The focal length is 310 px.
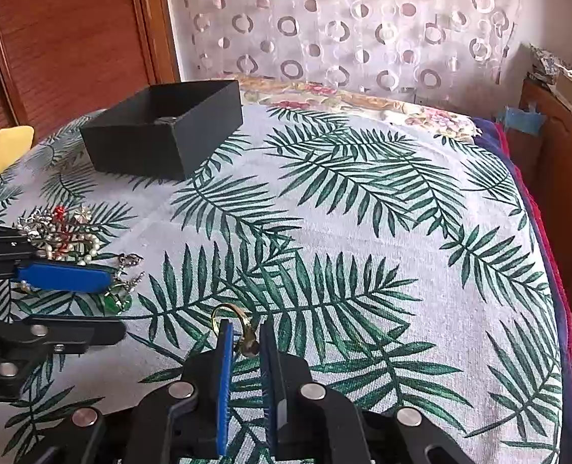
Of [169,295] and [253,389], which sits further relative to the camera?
[169,295]

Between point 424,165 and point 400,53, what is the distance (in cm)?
187.7

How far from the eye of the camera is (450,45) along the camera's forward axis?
149.7cm

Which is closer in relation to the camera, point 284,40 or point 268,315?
point 268,315

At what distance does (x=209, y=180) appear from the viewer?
10.37 inches

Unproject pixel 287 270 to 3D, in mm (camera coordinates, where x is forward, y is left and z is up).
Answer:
(186, -1, -23)

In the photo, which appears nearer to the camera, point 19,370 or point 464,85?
point 19,370

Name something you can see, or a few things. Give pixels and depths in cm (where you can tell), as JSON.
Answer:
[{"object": "bed", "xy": [349, 242], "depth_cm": 20.3}, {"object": "black box", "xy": [167, 134], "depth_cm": 23.2}, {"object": "gold ring", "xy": [233, 325]}]

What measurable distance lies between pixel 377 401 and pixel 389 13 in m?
2.107

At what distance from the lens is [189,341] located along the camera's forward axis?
151 mm

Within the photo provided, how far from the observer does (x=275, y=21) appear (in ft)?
5.760

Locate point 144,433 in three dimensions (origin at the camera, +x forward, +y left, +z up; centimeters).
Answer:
(5.5, 3.1, -4.6)

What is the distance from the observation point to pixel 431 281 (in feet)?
0.582

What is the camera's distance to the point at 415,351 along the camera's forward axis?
0.144 m

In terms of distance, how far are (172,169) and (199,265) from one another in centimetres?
11.2

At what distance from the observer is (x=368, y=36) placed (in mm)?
1664

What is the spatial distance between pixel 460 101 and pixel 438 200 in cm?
201.1

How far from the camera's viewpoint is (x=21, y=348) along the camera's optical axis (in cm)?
8.8
